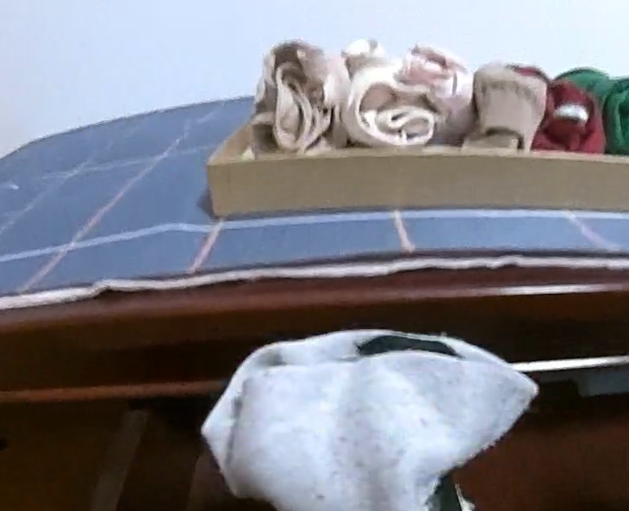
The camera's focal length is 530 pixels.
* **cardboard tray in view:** yes
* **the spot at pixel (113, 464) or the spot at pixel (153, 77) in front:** the spot at pixel (113, 464)
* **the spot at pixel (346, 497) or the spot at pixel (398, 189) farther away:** the spot at pixel (398, 189)
